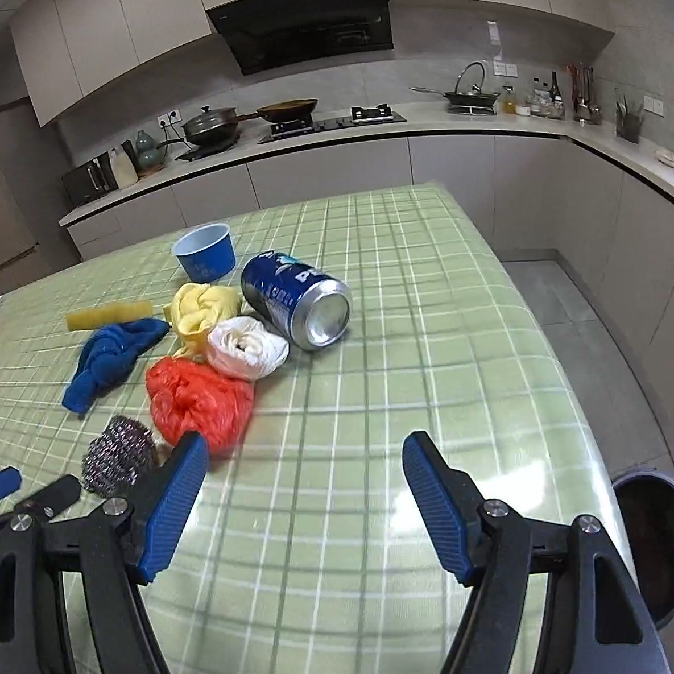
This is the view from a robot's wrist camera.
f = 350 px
**Which one is deeper in the image, the black appliance at (89, 180) or the blue aluminium soda can?
[A] the blue aluminium soda can [B] the black appliance**
B

**I'd like to know the width of the blue aluminium soda can.
[A] 5.9 cm [B] 9.1 cm**
A

